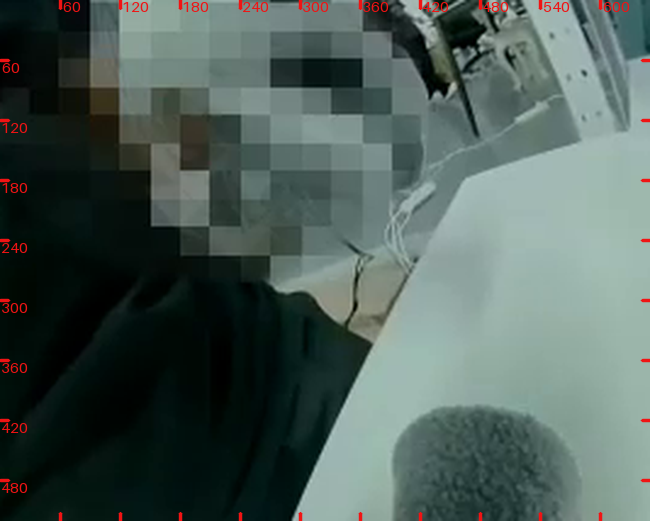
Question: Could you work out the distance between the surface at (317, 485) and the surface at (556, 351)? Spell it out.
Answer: twenty-one centimetres

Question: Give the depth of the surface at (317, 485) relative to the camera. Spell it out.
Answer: twenty-seven centimetres

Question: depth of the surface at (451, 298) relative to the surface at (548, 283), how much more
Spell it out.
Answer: seven centimetres

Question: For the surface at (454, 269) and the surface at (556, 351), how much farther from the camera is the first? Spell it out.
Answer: sixteen centimetres

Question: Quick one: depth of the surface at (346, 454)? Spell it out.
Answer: twenty-seven centimetres

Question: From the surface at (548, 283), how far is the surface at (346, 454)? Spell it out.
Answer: twenty-one centimetres

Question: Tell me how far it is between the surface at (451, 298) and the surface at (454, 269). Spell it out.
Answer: four centimetres

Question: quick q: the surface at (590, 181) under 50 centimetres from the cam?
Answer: yes

